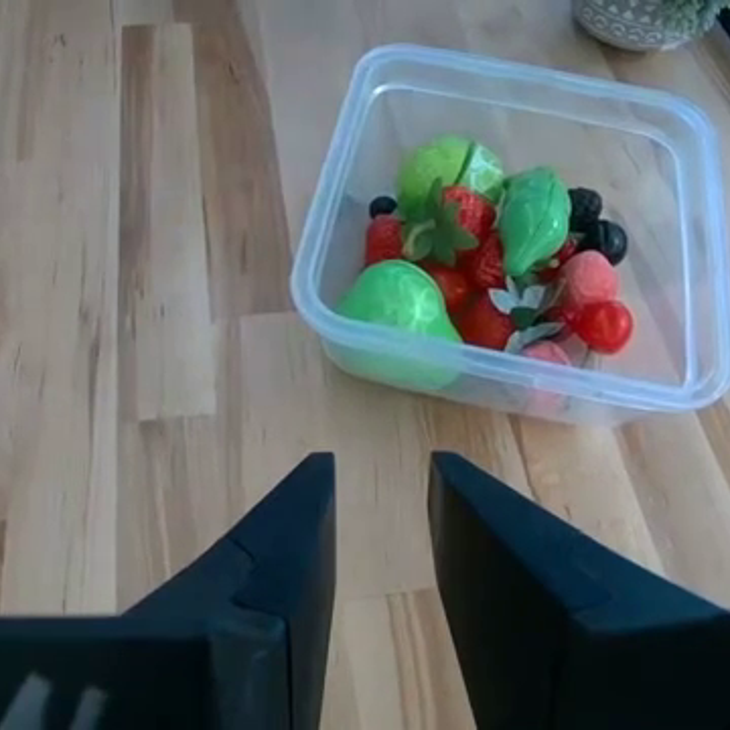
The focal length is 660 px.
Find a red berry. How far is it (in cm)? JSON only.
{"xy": [603, 321], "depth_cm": 30.4}
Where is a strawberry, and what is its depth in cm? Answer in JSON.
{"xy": [386, 226], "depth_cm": 31.9}
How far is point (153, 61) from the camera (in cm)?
39.0
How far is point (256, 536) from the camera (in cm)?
7.4
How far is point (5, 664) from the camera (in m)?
0.04
